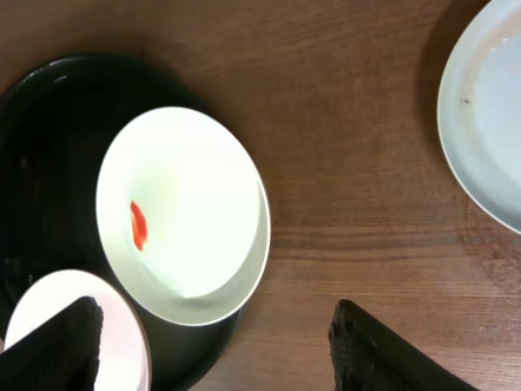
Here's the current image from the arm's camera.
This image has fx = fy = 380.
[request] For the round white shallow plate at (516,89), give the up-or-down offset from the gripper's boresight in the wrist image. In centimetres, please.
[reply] 1.9 centimeters up.
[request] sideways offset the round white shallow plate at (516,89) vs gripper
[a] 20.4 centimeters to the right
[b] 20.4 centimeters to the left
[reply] [a]
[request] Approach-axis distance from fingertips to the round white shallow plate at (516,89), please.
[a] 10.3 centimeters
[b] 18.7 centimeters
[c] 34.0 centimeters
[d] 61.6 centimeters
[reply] [b]
